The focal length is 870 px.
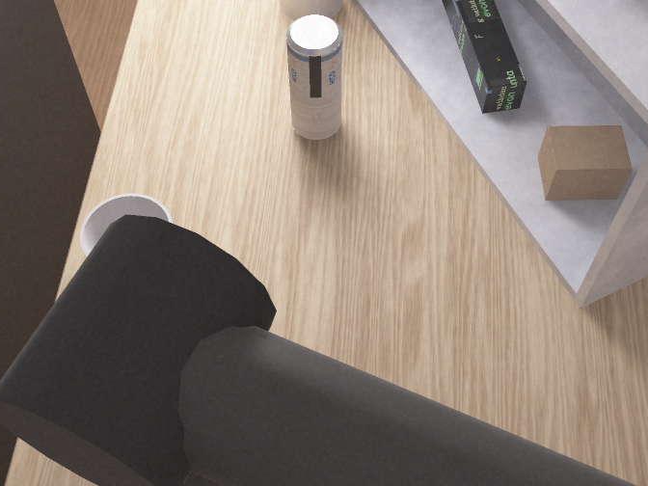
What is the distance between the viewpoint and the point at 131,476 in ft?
0.969

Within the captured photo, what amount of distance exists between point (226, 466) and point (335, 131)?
0.649m

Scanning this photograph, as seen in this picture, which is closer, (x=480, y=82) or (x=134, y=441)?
(x=134, y=441)

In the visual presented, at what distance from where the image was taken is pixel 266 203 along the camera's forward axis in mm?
878

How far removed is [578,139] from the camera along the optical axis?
0.840m

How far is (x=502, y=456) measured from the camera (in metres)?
0.294

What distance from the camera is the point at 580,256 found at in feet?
2.724

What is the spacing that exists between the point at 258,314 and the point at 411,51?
2.289ft

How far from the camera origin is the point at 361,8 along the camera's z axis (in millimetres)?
1016

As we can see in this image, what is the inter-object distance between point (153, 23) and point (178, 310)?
77.7 centimetres

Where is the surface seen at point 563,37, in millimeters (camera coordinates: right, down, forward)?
(264, -227, 958)

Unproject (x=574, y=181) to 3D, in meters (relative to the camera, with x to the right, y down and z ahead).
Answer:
(0.241, -0.059, 0.837)

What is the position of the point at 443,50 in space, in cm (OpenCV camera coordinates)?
(13.3, -21.5, 97.2)

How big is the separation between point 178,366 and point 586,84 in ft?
2.487

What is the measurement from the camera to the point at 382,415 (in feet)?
0.974

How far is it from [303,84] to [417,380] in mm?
304

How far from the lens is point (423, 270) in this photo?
835 millimetres

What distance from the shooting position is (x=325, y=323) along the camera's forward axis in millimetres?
806

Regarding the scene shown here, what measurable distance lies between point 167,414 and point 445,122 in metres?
0.682
